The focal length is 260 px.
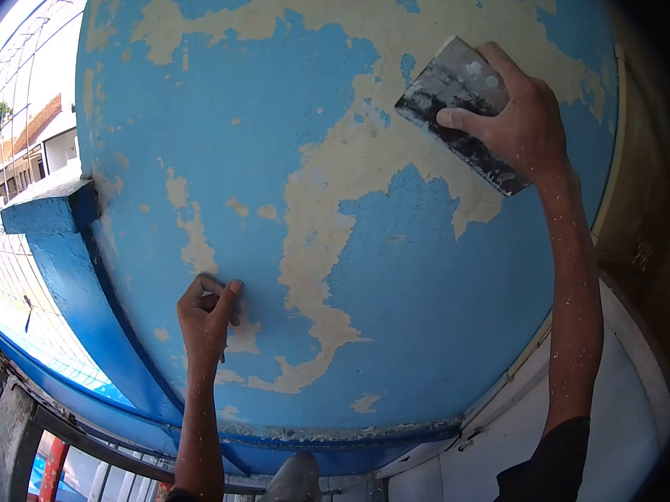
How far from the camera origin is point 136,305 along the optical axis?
1.133 feet

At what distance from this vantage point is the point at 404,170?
27.5 cm

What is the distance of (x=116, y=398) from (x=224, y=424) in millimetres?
456

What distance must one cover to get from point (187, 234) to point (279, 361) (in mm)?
291

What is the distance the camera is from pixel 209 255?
307 mm

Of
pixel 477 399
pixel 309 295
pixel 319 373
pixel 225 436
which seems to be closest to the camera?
pixel 309 295

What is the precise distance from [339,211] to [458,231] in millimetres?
166

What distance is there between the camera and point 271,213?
0.29m

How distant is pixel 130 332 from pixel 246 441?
543 mm

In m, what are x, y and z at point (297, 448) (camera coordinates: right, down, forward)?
(-0.111, 0.658, 0.666)

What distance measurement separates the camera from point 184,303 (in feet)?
0.94

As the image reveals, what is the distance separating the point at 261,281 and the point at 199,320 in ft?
0.33

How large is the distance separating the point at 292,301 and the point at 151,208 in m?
0.23

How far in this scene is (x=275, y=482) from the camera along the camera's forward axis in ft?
1.64

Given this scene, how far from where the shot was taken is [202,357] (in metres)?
0.28

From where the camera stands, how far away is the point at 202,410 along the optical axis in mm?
262

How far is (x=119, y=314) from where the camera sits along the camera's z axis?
334 mm

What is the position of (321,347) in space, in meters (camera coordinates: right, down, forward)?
(-0.022, 0.167, 0.424)

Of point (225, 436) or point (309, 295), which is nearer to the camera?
point (309, 295)

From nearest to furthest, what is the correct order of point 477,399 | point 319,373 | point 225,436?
point 319,373 → point 225,436 → point 477,399

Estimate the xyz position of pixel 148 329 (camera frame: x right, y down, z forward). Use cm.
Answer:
(-35.1, 14.6, 37.6)

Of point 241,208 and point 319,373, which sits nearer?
point 241,208

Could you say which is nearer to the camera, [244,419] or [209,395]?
[209,395]
